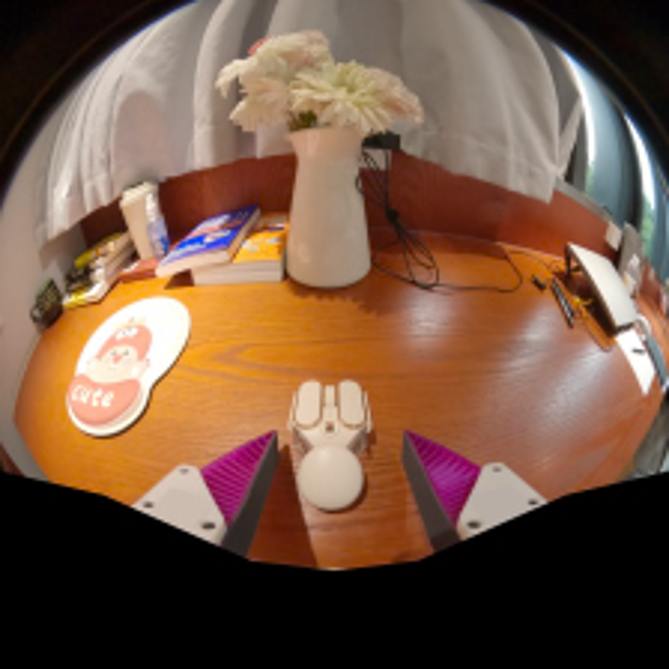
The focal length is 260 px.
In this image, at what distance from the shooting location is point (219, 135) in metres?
0.263

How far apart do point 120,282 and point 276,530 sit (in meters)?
0.566

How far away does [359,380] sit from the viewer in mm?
253

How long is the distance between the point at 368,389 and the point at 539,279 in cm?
46.7

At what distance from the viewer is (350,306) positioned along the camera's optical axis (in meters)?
0.337

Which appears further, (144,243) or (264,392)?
(144,243)

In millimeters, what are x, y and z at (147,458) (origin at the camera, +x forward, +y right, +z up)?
(177, -178, -119)

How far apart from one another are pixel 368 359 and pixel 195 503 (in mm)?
223

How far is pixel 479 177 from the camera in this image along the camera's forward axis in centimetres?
31.3

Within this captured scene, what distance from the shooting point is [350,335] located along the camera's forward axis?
29.8 centimetres

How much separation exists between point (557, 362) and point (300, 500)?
358 mm

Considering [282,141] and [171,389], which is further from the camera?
[282,141]

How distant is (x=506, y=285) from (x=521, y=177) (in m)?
0.211

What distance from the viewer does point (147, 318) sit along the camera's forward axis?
320 mm

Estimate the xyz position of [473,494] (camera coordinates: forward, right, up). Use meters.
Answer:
(0.076, 0.053, -0.062)

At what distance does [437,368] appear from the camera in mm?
262

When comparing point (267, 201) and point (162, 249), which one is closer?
point (162, 249)

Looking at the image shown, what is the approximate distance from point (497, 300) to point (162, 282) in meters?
0.577

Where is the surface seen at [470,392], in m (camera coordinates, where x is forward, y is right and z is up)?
(0.239, 0.139, -0.061)

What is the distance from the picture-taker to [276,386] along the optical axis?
246mm

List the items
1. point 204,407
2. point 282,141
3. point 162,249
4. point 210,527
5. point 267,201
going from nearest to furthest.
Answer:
point 210,527 → point 204,407 → point 282,141 → point 162,249 → point 267,201

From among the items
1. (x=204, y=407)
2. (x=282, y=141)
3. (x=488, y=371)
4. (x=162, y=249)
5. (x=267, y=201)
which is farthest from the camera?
(x=267, y=201)

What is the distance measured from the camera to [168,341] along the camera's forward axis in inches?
11.17
